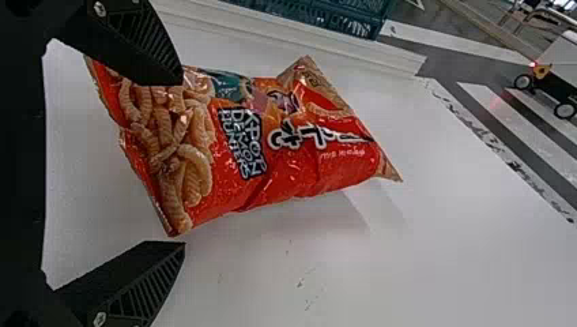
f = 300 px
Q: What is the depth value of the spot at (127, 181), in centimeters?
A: 20.6 cm
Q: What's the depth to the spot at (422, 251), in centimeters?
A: 26.0 cm
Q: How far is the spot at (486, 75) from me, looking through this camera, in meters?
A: 3.574 m
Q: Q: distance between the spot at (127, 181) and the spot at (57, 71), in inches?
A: 5.4 in
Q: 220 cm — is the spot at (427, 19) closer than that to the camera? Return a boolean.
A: False
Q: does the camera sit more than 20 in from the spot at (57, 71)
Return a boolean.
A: False
